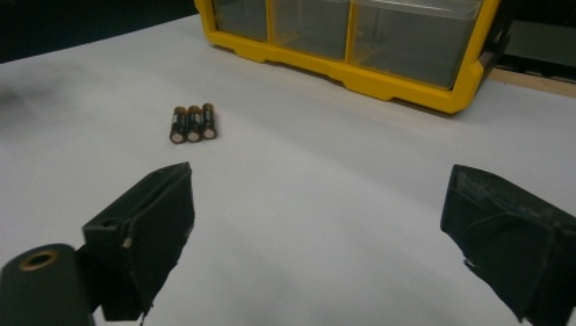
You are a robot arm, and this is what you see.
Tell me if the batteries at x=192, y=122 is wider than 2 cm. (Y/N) Y
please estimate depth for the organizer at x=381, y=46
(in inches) 12.2 in
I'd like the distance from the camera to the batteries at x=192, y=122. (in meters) 0.287 m
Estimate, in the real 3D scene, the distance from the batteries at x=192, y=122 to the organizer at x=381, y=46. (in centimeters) 21.0 cm
